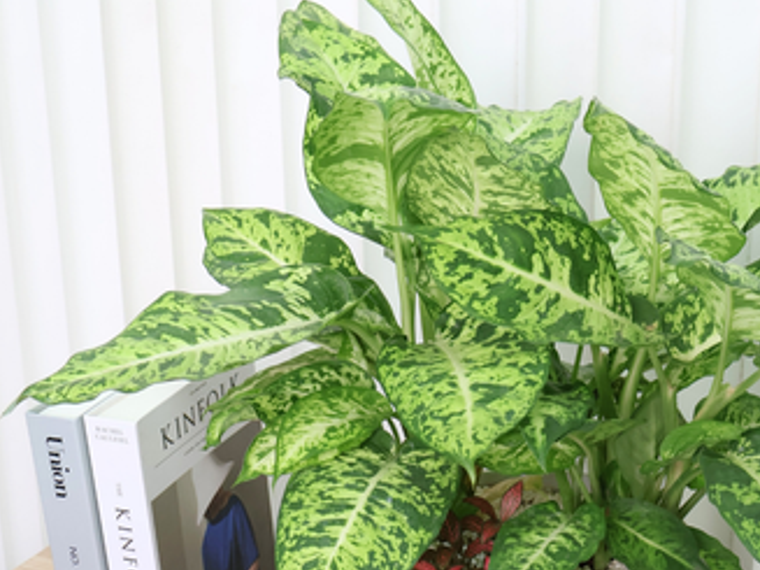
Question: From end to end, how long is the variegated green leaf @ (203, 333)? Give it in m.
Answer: 0.21m

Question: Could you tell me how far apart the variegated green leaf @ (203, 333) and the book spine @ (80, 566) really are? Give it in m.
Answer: 0.35m

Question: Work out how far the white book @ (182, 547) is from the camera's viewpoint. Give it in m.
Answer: 1.28m

